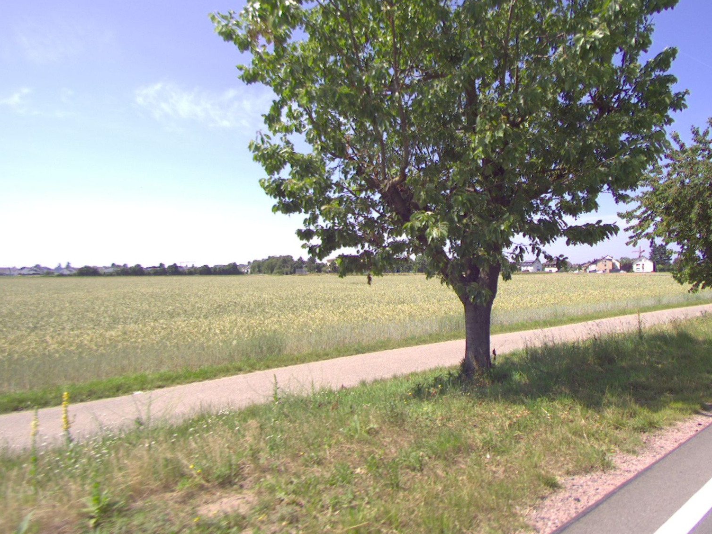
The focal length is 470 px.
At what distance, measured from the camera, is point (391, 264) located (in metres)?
7.74

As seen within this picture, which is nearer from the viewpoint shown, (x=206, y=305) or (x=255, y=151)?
(x=255, y=151)

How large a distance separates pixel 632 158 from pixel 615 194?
205 cm

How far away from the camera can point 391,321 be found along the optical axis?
15359 millimetres

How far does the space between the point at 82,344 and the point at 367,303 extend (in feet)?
37.4

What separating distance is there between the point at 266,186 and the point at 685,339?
8788 mm

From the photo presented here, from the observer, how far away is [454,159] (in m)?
6.52

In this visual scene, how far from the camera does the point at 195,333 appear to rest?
12.9 metres

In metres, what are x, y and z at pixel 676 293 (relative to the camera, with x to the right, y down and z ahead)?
(21.25, 1.65, 29.86)

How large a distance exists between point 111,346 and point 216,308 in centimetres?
587

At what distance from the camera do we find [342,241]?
7.08 metres

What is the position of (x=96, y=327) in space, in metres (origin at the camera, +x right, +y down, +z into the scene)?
(-6.67, 1.49, 12.64)

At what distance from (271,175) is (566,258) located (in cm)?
442

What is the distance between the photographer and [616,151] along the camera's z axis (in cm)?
616

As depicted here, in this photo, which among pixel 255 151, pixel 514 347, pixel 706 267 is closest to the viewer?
pixel 255 151

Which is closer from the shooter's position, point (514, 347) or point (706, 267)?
point (514, 347)

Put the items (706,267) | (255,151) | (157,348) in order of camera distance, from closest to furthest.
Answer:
(255,151) < (157,348) < (706,267)

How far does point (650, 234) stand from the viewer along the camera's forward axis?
60.7 feet

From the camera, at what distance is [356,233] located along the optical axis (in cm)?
692

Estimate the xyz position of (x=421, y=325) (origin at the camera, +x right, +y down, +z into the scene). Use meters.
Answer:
(2.34, 2.00, 16.63)

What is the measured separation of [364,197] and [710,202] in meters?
15.2

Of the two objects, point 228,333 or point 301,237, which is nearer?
point 301,237

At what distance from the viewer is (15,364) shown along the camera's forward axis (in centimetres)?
1015
